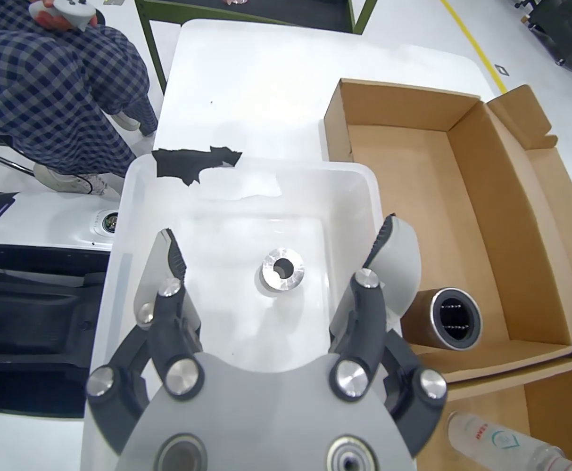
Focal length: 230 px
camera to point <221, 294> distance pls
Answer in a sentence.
The z-distance from the camera to point <221, 294> is 23.6 cm.
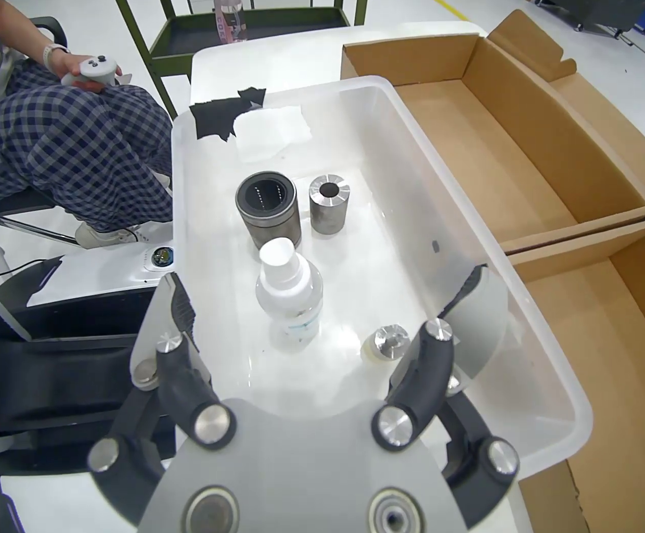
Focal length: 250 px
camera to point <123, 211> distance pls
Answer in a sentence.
The z-distance from the camera to point <123, 211> is 53.0 cm.
